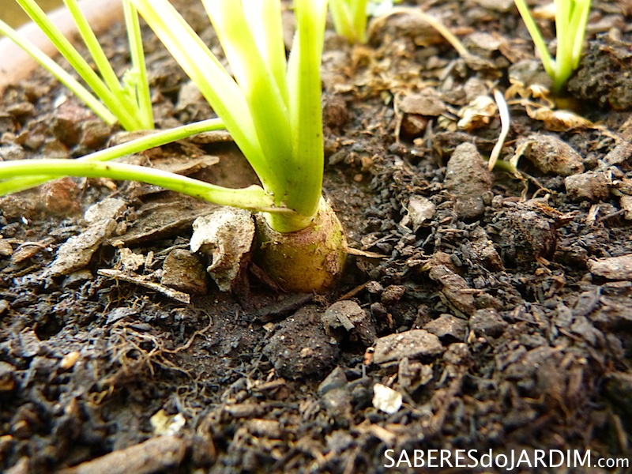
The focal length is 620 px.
Input: At what distance from the camera does the small stone on soil at (301,347) appear?
Output: 13.7 centimeters
Input: From this vantage point, how far off is the soil debris at (224,243)?
Output: 14.6 centimeters
Input: I need to know: is the spot at pixel (600,113) over 11 centimeters from the camera?
Output: yep
Input: Which is nearest the camera out of the spot at pixel (351,95) and the spot at pixel (386,241)?
Output: the spot at pixel (386,241)
Input: Please report the distance between the lens and the spot at pixel (84,323).
Output: 13.9 centimeters
Input: I need the actual distance from the soil debris at (224,243) to the small stone on soil at (301,347), not the on-screen one.
Output: 3.1 centimeters
